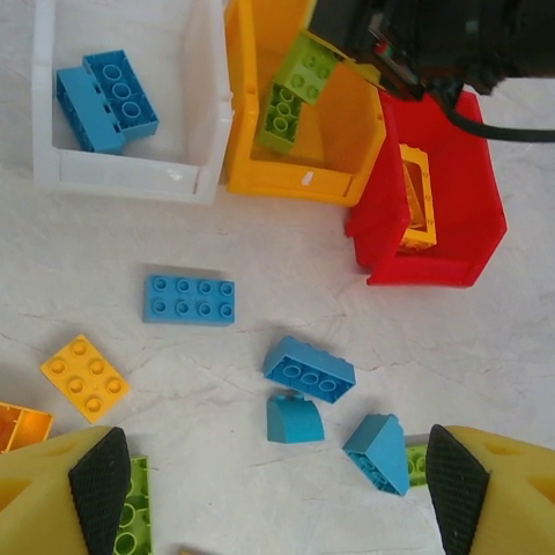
Hey, quick one: is the red bin at pixel 454,220 or the white bin at pixel 131,174 farther from the gripper's fingertips? -> The red bin.
Which lateral side of the fingertips, as seen in the photo, is the flat blue plate at pixel 189,298 on? -> Left.
Is the blue brick at pixel 306,370 beyond a 16 cm straight-line reach from the fingertips of the gripper? -> Yes.
